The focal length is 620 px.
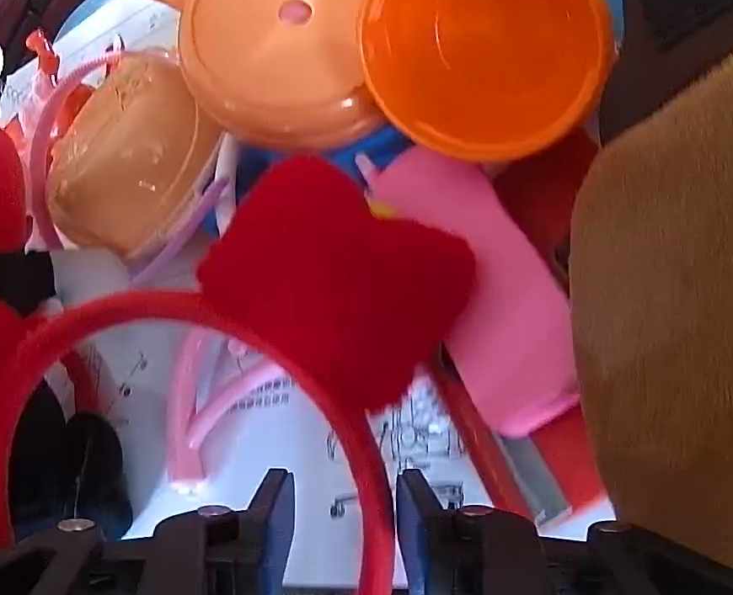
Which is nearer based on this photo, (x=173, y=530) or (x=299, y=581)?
(x=173, y=530)

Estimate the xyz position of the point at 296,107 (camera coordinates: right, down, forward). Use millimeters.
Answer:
(-23, -65, 209)

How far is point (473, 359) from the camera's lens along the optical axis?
175 mm

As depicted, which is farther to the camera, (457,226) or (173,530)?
(457,226)

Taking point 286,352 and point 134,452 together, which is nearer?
point 286,352

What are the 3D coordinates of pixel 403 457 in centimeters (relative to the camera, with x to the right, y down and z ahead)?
(1.2, 5.1, 19.6)

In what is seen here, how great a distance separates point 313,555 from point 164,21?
36.9cm

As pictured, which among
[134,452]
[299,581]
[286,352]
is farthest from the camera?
[134,452]

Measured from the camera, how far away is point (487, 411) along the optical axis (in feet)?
0.552

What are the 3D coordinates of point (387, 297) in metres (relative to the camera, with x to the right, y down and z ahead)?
(0.005, 0.000, 0.160)

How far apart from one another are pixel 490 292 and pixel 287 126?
9.0 centimetres

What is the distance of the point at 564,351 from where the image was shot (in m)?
0.162

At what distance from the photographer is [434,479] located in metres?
0.189

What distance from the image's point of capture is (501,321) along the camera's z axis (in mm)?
175

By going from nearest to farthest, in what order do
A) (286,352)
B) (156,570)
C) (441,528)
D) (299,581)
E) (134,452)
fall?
(156,570), (441,528), (286,352), (299,581), (134,452)

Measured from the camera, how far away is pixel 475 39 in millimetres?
169

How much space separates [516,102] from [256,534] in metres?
0.136

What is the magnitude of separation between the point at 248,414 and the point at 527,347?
0.107m

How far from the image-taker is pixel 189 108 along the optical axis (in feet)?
0.793

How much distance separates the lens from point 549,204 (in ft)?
0.600

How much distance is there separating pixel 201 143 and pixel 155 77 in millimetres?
38

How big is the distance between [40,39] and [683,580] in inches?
13.81

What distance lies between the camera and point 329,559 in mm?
192
